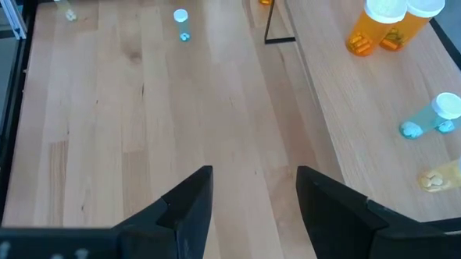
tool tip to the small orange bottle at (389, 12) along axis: 231 mm
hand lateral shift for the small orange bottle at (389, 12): 178 mm to the right
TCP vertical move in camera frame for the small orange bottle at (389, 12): Up
